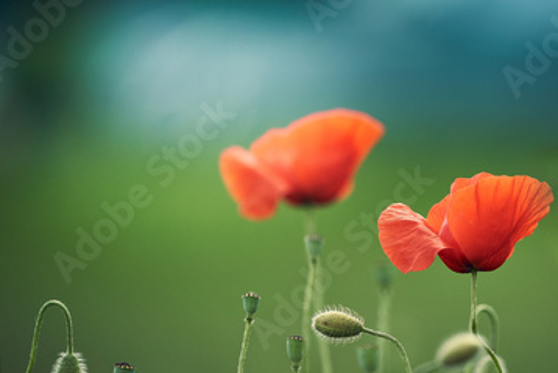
**Question:** What does the flower head @ (466, 223) measure lengthwise? Write numbers in words.
**Answer:** Six centimetres.

**Question:** how wide the poppy petal @ (320, 153) is? Write numbers in words.
**Answer:** Five centimetres.

